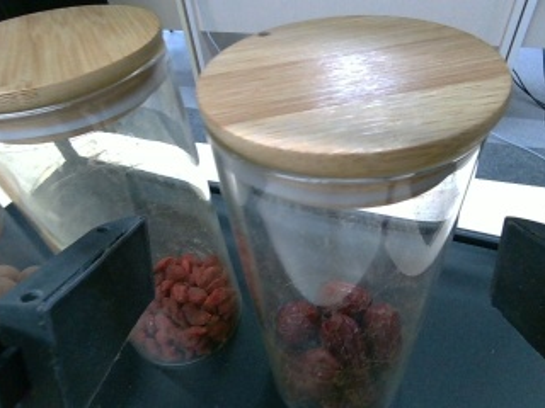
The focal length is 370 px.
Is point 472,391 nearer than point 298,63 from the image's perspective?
No

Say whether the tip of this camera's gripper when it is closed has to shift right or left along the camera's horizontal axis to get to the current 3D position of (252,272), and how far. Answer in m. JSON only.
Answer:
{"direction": "left", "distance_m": 0.019}

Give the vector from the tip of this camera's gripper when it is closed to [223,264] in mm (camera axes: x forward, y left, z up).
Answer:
(71, 37, -23)

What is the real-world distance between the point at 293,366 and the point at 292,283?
0.178 ft

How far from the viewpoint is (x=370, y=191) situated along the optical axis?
7.1cm

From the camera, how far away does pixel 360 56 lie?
88 mm

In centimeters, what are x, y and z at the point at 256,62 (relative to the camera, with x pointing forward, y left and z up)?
(9.1, 0.4, 3.5)

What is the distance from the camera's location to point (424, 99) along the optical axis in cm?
7.2

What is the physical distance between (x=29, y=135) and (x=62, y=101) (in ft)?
0.044

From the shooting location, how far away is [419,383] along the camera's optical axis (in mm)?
180

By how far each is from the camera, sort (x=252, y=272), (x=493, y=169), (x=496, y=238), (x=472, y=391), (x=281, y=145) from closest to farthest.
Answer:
(x=281, y=145), (x=252, y=272), (x=472, y=391), (x=496, y=238), (x=493, y=169)

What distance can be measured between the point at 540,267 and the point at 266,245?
0.201 feet

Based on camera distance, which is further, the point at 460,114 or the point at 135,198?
the point at 135,198

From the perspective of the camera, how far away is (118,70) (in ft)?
0.320

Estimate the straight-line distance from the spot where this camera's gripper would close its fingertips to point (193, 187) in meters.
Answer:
0.056

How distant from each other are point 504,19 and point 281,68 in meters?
1.424

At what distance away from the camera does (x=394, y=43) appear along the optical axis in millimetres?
92

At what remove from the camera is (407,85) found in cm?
7.6

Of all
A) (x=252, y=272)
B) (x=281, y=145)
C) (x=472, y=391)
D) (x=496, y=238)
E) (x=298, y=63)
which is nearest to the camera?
(x=281, y=145)

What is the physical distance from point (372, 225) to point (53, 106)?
82 mm

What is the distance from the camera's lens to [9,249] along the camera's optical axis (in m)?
0.183

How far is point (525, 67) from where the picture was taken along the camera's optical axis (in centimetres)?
167.9

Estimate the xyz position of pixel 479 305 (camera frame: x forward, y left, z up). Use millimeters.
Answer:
(206, -118, -58)

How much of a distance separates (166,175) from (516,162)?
1422 millimetres

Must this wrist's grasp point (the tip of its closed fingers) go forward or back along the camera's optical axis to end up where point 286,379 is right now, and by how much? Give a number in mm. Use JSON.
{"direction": "forward", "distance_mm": 41}

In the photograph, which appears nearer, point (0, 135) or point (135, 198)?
point (0, 135)

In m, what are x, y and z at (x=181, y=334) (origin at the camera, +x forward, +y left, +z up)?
(0.181, 0.044, -0.063)
